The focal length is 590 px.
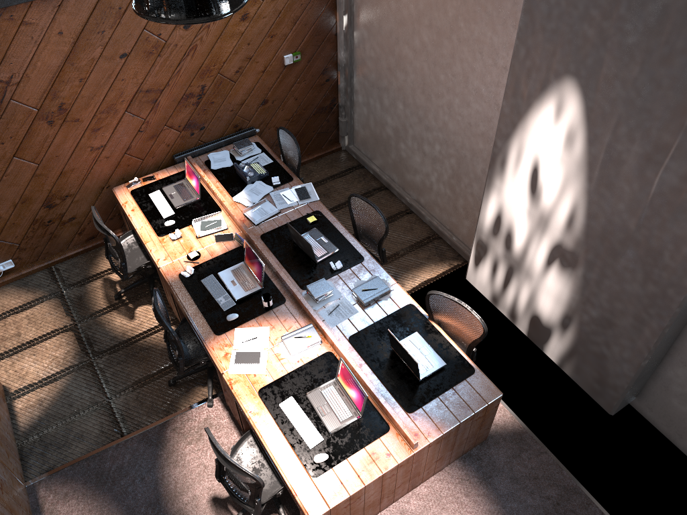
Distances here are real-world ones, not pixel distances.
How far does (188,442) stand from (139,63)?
3592 mm

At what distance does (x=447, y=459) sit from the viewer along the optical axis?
4.83 meters

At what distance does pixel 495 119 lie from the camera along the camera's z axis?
5321 millimetres

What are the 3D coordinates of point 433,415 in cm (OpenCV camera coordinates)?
(68, 119, 447)

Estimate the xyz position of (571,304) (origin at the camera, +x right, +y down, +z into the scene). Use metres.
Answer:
(1.90, 0.40, 4.97)

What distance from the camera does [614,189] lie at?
410cm

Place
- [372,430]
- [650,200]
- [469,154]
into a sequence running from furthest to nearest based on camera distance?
[469,154]
[372,430]
[650,200]

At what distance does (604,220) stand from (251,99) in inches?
162

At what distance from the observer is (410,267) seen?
6.50 meters

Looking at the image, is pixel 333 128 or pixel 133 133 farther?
pixel 333 128

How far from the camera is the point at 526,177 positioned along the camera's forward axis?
479 centimetres

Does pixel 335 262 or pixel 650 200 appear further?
pixel 335 262

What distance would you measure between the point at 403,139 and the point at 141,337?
139 inches

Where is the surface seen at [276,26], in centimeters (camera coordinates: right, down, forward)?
(-72, -247, 635)

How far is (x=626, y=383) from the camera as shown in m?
4.79

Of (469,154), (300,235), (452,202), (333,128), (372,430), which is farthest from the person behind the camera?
(333,128)

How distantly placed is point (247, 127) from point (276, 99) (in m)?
0.47

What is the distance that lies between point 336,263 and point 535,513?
2646 millimetres

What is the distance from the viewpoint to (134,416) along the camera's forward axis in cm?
532

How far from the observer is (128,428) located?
5227 millimetres

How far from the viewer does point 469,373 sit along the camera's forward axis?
471cm

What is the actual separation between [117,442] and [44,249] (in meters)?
2.52

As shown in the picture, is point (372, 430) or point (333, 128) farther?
point (333, 128)
